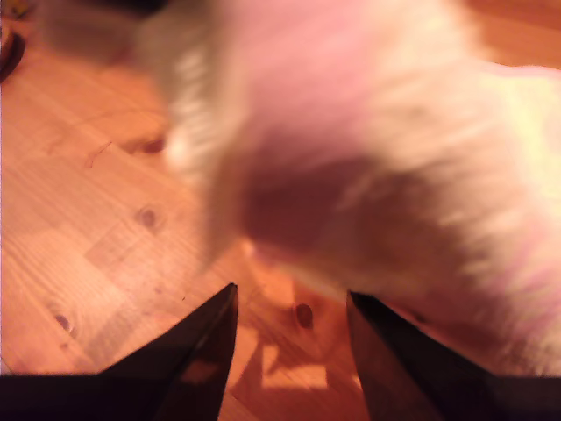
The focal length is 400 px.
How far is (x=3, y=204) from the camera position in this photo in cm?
38.5

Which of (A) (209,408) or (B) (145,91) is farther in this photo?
(B) (145,91)

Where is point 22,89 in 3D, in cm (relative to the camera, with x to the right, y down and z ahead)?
(-32.7, -15.1, 49.8)

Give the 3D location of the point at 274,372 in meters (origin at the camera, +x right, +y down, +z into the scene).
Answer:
(-0.007, 0.101, 0.250)

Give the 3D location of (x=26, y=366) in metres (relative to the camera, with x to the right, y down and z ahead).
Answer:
(-0.185, 0.111, 0.285)

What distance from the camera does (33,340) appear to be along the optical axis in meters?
0.296

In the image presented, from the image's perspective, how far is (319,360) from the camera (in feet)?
0.817

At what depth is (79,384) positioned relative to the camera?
0.183 ft

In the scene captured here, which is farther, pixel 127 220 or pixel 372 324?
pixel 127 220

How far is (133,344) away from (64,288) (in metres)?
0.085

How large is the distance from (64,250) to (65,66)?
291mm

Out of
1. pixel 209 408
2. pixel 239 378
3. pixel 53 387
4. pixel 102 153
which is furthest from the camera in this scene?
pixel 102 153

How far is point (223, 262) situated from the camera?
0.991 ft

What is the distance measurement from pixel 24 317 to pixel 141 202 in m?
0.125

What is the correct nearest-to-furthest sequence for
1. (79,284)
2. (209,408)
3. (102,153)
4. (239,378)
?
(209,408), (239,378), (79,284), (102,153)

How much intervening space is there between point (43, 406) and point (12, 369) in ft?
0.979

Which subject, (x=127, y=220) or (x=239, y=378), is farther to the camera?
(x=127, y=220)

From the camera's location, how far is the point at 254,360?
10.09 inches

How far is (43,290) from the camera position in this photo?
0.320 meters

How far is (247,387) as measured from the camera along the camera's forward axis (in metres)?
0.248

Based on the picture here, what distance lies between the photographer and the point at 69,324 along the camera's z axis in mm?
298

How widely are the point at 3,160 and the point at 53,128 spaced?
6.1 centimetres

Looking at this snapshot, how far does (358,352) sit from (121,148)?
356mm
